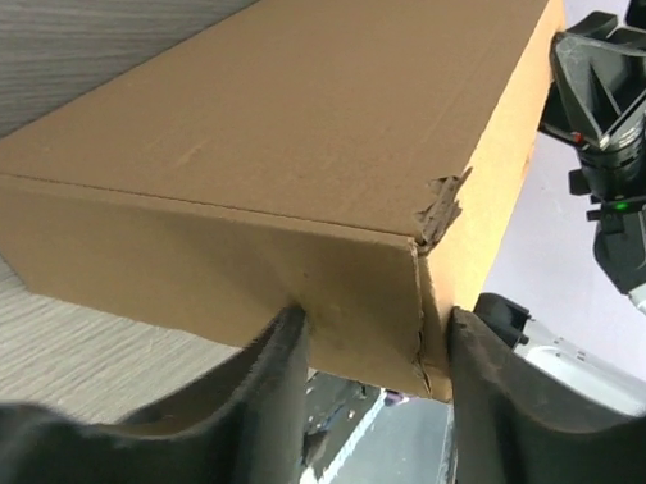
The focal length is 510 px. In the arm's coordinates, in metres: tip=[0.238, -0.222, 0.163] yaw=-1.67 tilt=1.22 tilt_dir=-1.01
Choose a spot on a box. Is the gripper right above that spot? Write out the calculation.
Box: at (296, 123)
Where the gripper would land: (44, 256)
Gap right in the image ≈ 0.013 m
Gap up in the image ≈ 0.055 m
Image right, in the arm's axes = (cos(yaw), sin(yaw)) = (cos(-1.67), sin(-1.67)) = (-0.099, -0.995)
Image up, in the arm's axes = (-sin(yaw), cos(yaw)) = (0.995, -0.099)
Move = gap right · image right + gap up · image up = 0.013 · (-0.099, -0.995) + 0.055 · (0.995, -0.099) = (0.053, -0.018) m
Target = tip + move = (0.238, -0.222) + (0.053, -0.018) = (0.291, -0.240) m
Distance to move = √(0.053² + (-0.018)²) = 0.056 m
Lined up (within 0.02 m)? 0.056 ≥ 0.02, so no
